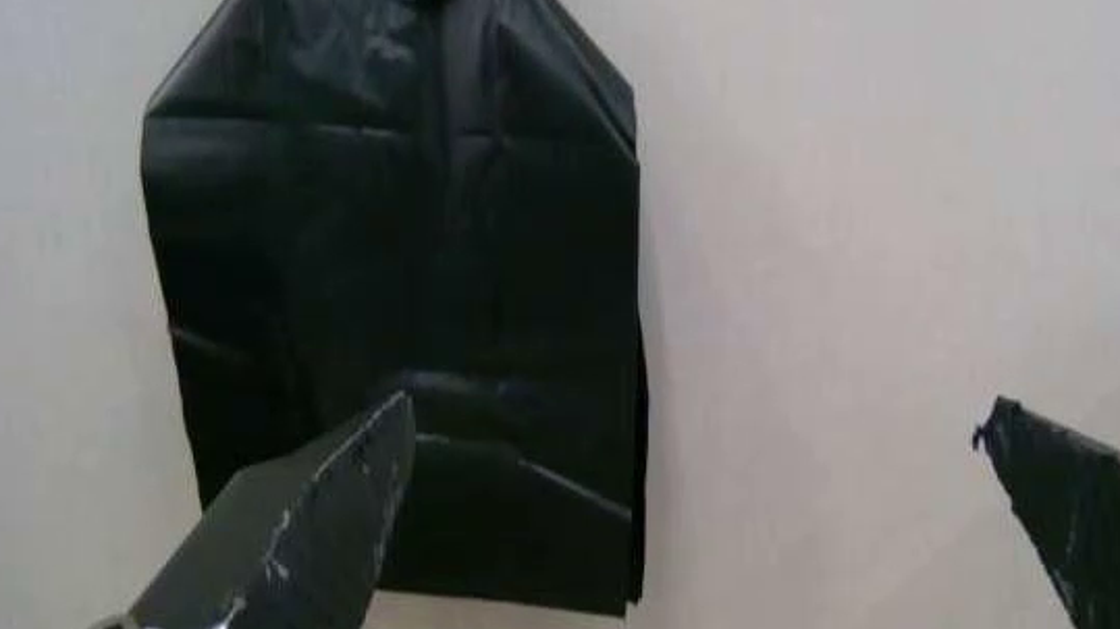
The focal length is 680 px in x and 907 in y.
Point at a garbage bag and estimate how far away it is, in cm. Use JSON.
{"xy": [393, 181], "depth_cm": 40.5}
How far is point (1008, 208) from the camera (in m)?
0.461
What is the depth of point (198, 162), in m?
0.402
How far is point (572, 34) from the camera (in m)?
0.402
